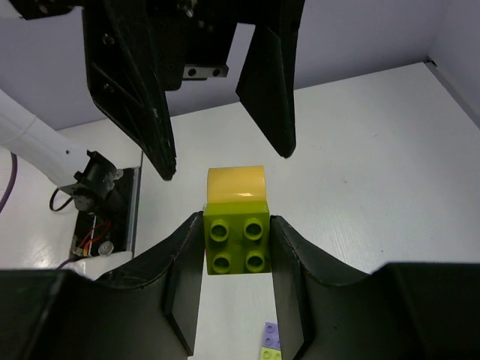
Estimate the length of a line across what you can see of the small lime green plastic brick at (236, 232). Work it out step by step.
Real size ≈ 3.4 cm
Edges: (235, 203), (238, 273)
Size in the image = √((238 − 235)² + (273 − 203)²) = 70 px
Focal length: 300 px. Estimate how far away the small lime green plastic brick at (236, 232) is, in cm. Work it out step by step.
Depth = focal length × real size / size in the image = 300 × 3.4 / 70 = 14.6 cm
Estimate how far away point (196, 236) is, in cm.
12.0
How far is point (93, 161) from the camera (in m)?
0.50
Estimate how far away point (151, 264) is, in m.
0.09
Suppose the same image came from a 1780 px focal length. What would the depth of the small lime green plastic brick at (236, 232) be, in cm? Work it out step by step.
Depth = focal length × real size / size in the image = 1780 × 3.4 / 70 = 86.5 cm
